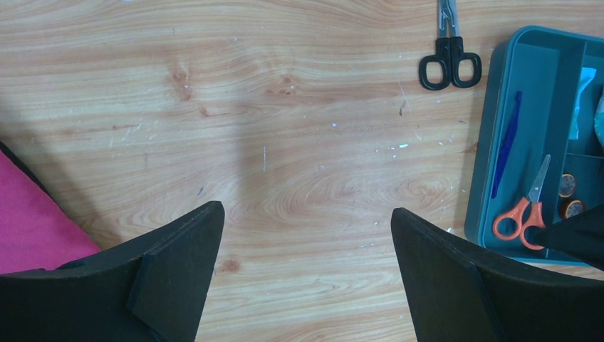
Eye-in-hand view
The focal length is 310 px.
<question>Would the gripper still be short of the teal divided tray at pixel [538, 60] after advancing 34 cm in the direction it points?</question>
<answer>No</answer>
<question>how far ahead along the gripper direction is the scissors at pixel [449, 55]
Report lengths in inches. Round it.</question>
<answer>Estimated 8 in.</answer>
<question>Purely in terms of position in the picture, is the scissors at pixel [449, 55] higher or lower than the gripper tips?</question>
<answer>The scissors at pixel [449, 55] is higher in the picture.</answer>
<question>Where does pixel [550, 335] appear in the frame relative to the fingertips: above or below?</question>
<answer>Pixel [550, 335] appears below the fingertips in the frame.</answer>
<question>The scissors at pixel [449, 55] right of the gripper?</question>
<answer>Yes</answer>
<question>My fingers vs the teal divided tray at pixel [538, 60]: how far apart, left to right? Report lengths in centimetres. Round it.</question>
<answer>Approximately 23 cm to the right.</answer>
